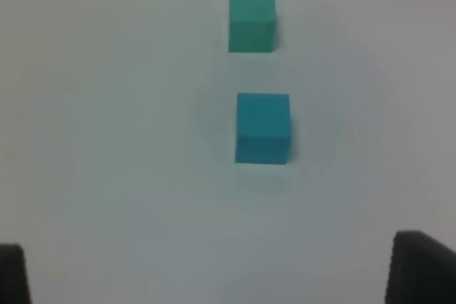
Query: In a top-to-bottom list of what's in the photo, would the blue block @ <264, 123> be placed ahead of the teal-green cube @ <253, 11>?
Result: no
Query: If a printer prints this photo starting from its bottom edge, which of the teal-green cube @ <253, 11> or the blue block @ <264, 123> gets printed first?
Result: the blue block
